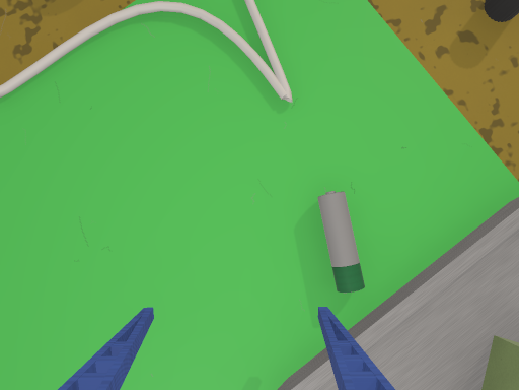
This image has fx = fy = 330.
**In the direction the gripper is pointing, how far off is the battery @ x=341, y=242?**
2.1 cm

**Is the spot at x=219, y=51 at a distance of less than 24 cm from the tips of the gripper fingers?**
yes

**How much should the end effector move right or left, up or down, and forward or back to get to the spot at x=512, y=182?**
15.0 cm to the right, 5.1 cm up, 4.4 cm forward

